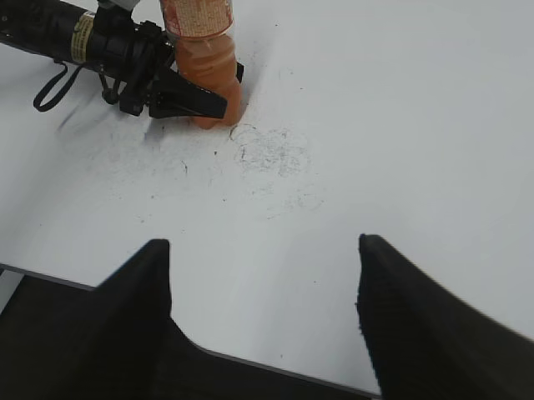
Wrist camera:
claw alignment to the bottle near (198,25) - left: 1.8 inches, up: 2.1 inches
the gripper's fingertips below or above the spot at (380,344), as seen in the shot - above
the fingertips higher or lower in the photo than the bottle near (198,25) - lower
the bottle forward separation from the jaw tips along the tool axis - 9.7 inches
